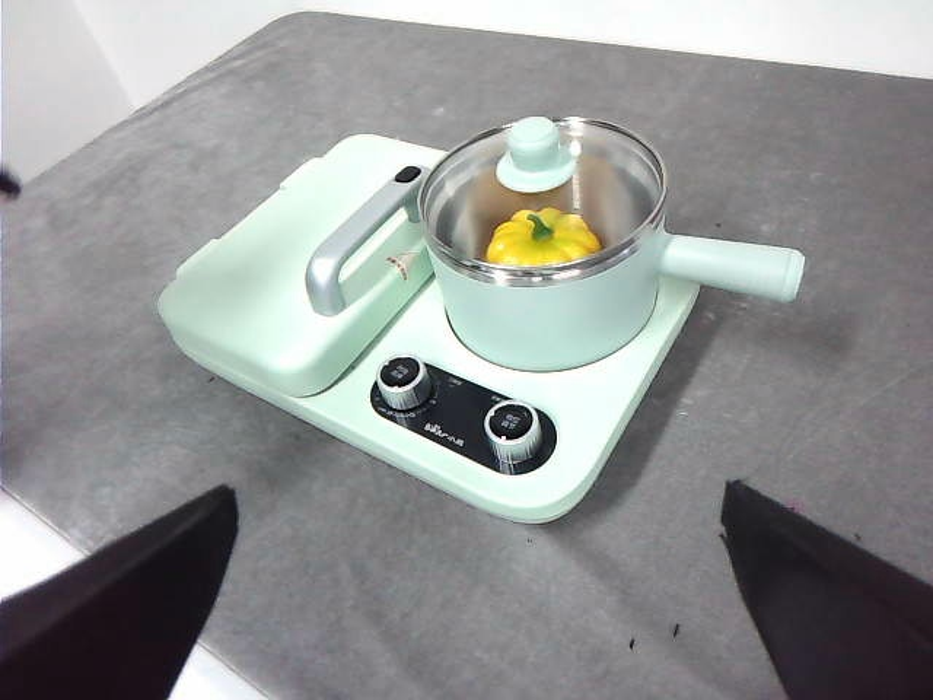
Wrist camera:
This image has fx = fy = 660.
How wide is the lid where the fingers would close on it? [inches] Return JSON. Answer: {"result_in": 4.1}
Quick one: depth of the pumpkin? [inches] Return JSON. Answer: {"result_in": 17.5}
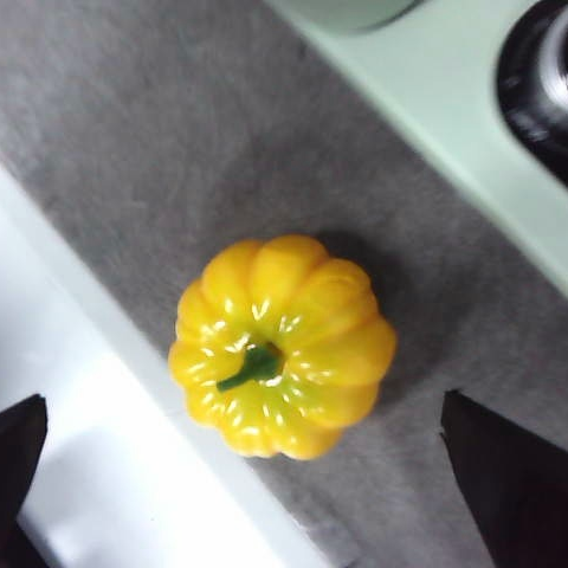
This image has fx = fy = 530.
How wide is the pumpkin where the fingers would close on it? [inches] Return JSON. Answer: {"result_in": 3.1}
Quick one: depth of the pumpkin? [inches] Return JSON. Answer: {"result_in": 7.1}
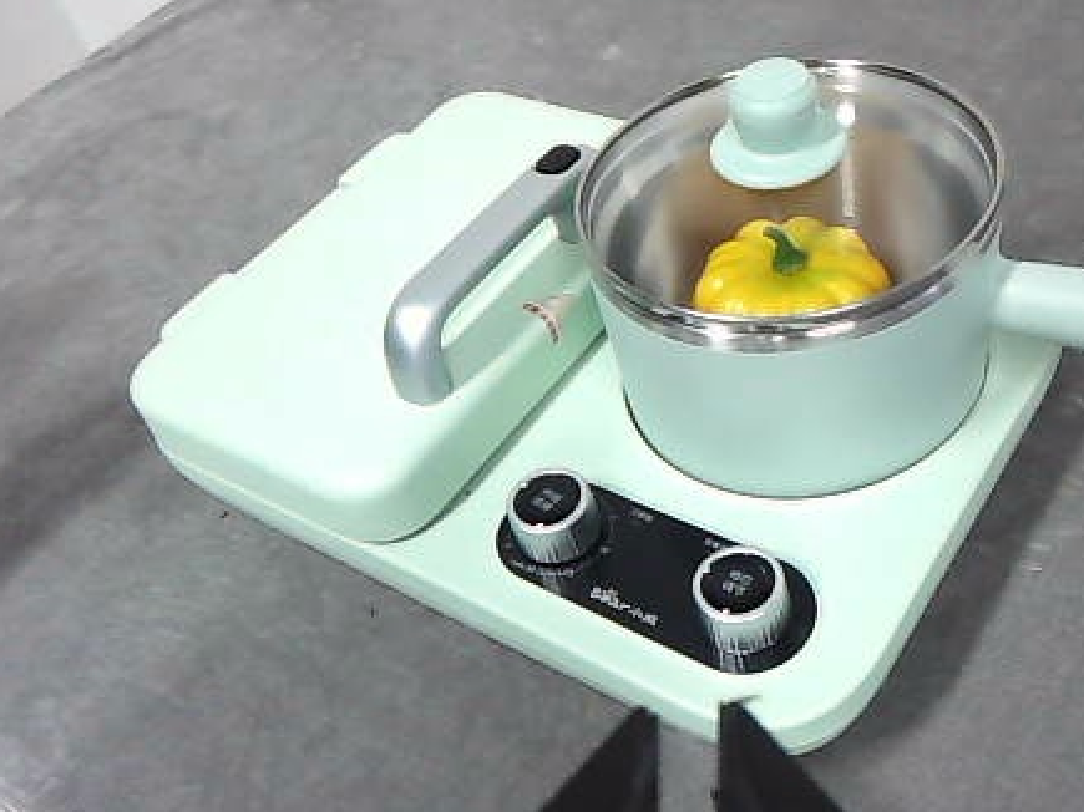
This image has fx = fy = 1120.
Quick one: depth of the steamer? [inches] Return JSON. Answer: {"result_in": 15.4}
